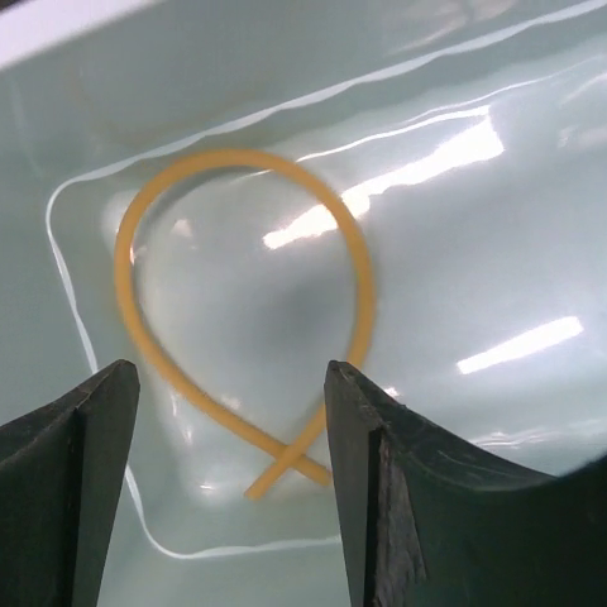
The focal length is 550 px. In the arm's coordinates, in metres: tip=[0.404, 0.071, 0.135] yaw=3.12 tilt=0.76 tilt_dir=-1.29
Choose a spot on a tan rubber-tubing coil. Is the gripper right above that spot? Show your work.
Tan rubber-tubing coil: at (216, 158)
Where the gripper would land: (302, 309)
Error right in the picture ≈ -0.036 m
Error up in the picture ≈ 0.068 m
Picture right, in the arm's axes = (cos(yaw), sin(yaw)) = (cos(3.12), sin(3.12)) = (-1.000, 0.022)
Picture up, in the arm's axes = (-sin(yaw), cos(yaw)) = (-0.022, -1.000)
Move = error right * picture right + error up * picture up = -0.036 * (-1.000, 0.022) + 0.068 * (-0.022, -1.000) = (0.035, -0.069) m
Goal = tip + move = (0.404, 0.071) + (0.035, -0.069) = (0.439, 0.002) m
Distance to move = sqrt(0.035^2 + (-0.069)^2) = 0.077 m
Lined up (within 0.02 m)? 0.077 >= 0.02, so no
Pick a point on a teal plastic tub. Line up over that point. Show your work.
Teal plastic tub: at (544, 139)
Where the gripper would land: (302, 309)
Error right in the picture ≈ 0.099 m
Error up in the picture ≈ 0.074 m
Picture right, in the arm's axes = (cos(yaw), sin(yaw)) = (cos(3.12), sin(3.12)) = (-1.000, 0.022)
Picture up, in the arm's axes = (-sin(yaw), cos(yaw)) = (-0.022, -1.000)
Move = error right * picture right + error up * picture up = 0.099 * (-1.000, 0.022) + 0.074 * (-0.022, -1.000) = (-0.101, -0.072) m
Goal = tip + move = (0.404, 0.071) + (-0.101, -0.072) = (0.303, -0.001) m
Distance to move = sqrt((-0.101)^2 + (-0.072)^2) = 0.124 m
Lined up before moving (within 0.02 m)? 0.124 >= 0.02, so no
